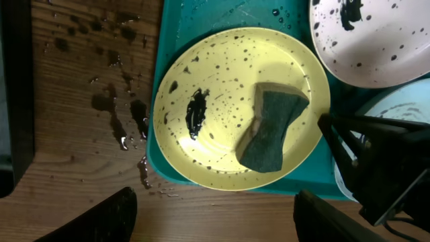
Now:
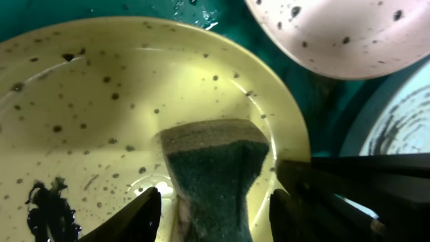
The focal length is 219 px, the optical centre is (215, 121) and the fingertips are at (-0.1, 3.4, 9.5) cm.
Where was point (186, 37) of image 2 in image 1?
[288, 41]
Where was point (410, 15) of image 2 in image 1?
[401, 59]
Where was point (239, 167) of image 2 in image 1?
[293, 106]
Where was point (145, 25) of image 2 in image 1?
[276, 33]
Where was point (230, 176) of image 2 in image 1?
[288, 109]
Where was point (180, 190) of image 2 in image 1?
[260, 112]
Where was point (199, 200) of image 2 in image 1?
[269, 117]
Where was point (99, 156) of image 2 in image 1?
[227, 85]
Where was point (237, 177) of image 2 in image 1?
[291, 111]
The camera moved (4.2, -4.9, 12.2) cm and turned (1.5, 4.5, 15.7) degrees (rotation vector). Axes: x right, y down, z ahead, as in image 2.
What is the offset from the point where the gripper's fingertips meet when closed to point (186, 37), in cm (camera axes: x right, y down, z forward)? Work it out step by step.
In image 1: (288, 41)
Lens distortion: small
Without the rotation = (288, 41) rotated by (-1.5, -4.5, -15.7) degrees = (246, 35)
Disparity in x = 246 − 186 = 60 px
Pixels from centre = 246 − 215 = 31 px
Depth = (focal length × move right − pixels from centre × move ahead) ÷ disparity = (219 × 4.2 − 31 × 12.2) ÷ 60 = (919.8 − 378.2) ÷ 60 = 541.6 ÷ 60 = 9.0 cm
Right of the camera = (x − centre x) × depth ÷ focal length = (186 − 215) × 9.0 ÷ 219 = -1.2 cm
Down from the camera = (y − centre y) × depth ÷ focal length = (37 − 121) × 9.0 ÷ 219 = -3.5 cm
From the fingertips = (right, down, depth) − fingertips = (-1.2, -3.5, 9.0) − (-0.1, 3.4, 9.5) = (-1.1, -6.9, -0.5) cm
Between the fingers? no
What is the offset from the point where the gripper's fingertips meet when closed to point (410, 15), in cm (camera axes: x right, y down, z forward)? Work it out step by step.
In image 1: (401, 59)
Lens distortion: small
Without the rotation = (401, 59) rotated by (-1.5, -4.5, -15.7) degrees = (351, 26)
Disparity in x = 351 − 410 = -59 px
Pixels from centre = 351 − 215 = 136 px
Depth = (focal length × move right − pixels from centre × move ahead) ÷ disparity = (219 × 4.2 − 136 × 12.2) ÷ (-59) = (919.8 − 1659.2) ÷ (-59) = -739.4 ÷ (-59) = 12.5 cm
Right of the camera ≈ 11.3 cm
Down from the camera ≈ -6.1 cm
From the fingertips = (right, down, depth) − fingertips = (11.3, -6.1, 12.5) − (-0.1, 3.4, 9.5) = (11.4, -9.5, 3.0) cm
Between the fingers? no
